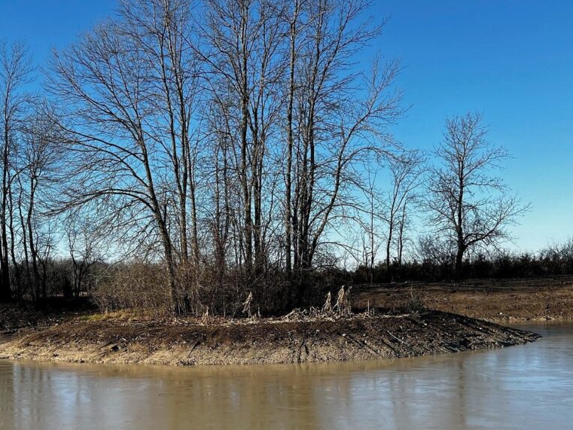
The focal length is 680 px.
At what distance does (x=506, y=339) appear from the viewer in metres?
17.3

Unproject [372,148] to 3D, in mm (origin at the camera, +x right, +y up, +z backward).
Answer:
(2398, 1865, -19238)

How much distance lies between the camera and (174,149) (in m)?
18.6

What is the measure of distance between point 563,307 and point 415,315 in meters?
13.6

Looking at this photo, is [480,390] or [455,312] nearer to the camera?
[480,390]

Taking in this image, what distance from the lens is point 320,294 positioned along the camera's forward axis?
18.2 meters

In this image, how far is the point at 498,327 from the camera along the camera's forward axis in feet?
60.2

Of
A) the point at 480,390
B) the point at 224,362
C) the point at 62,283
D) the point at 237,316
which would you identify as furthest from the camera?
the point at 62,283

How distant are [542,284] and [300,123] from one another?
57.4 feet

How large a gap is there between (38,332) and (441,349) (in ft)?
34.2

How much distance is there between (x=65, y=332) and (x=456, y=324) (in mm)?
9875

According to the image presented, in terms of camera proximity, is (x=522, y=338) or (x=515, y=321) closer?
(x=522, y=338)

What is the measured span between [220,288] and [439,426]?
897cm

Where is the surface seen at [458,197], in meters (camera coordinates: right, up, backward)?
(9.49, 0.96, -38.36)

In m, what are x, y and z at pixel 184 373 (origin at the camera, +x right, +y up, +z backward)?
(-1.96, -3.04, -12.84)

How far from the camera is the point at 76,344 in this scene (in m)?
15.9

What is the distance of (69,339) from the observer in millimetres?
16286

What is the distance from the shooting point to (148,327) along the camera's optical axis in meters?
15.8

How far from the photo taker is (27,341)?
1717 cm

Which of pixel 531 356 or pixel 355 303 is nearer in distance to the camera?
pixel 531 356

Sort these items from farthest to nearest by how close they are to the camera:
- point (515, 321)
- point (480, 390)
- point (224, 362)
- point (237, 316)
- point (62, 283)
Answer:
1. point (62, 283)
2. point (515, 321)
3. point (237, 316)
4. point (224, 362)
5. point (480, 390)

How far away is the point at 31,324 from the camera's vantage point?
1009 inches

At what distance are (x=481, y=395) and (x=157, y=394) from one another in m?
4.97
